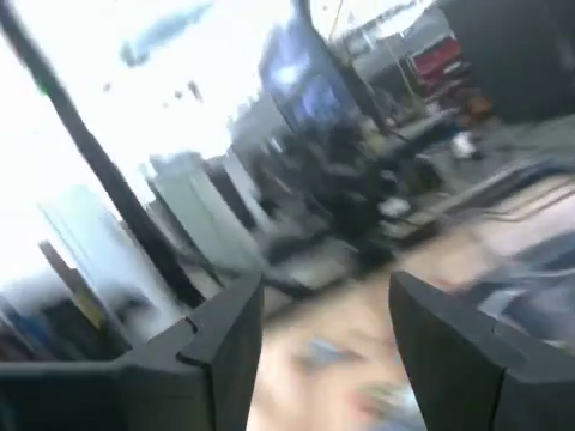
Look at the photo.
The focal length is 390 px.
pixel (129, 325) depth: 10 feet.
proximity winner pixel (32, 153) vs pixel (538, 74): Pixel (32, 153).
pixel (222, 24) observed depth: 10 feet.
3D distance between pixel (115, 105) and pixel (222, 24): 3 feet.
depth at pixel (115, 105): 10 feet.
